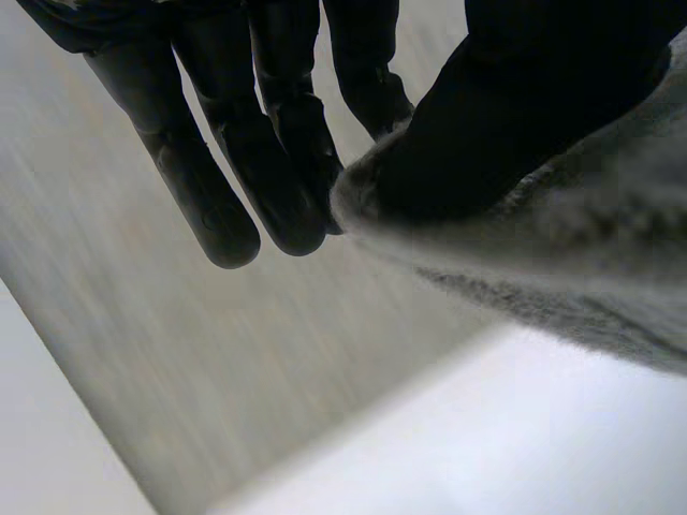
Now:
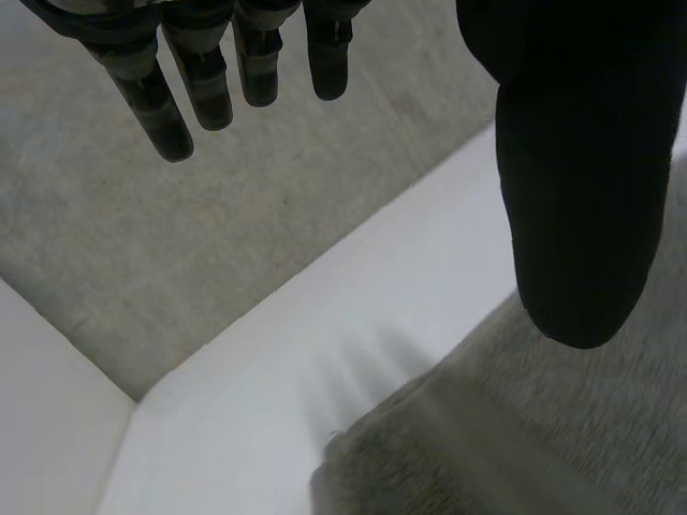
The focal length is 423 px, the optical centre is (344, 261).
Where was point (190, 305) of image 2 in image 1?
[243, 441]
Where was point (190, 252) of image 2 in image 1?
[250, 390]
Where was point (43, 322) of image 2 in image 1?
[110, 446]
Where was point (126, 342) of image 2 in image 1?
[178, 472]
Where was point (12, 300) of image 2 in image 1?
[88, 424]
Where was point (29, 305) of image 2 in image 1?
[101, 427]
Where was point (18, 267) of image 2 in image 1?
[100, 391]
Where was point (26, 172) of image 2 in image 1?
[123, 308]
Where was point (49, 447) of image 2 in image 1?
out of view
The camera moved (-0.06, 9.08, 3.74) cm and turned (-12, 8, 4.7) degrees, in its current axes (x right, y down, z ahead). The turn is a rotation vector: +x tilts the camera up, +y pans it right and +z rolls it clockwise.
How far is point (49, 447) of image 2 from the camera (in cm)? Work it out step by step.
Same point in image 1: out of view, so can't triangulate
Depth by eye ≈ 43.1 cm
